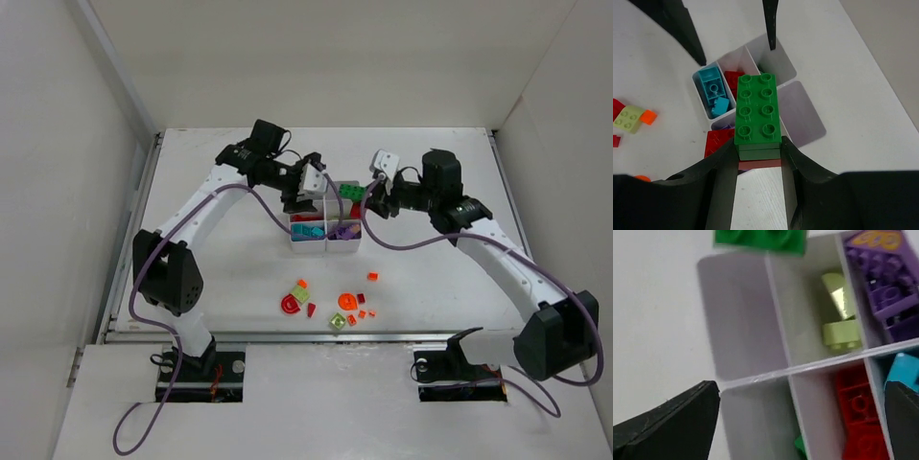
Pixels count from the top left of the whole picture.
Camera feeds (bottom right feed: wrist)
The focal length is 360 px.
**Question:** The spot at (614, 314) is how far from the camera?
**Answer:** Somewhere near 501 millimetres.

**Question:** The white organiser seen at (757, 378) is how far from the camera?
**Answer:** Somewhere near 249 millimetres.

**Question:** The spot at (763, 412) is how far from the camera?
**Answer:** Somewhere near 292 millimetres.

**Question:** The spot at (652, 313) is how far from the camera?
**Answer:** Somewhere near 469 millimetres.

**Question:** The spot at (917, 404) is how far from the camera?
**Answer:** Somewhere near 107 millimetres.

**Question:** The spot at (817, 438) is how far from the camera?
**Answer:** Somewhere near 254 millimetres.

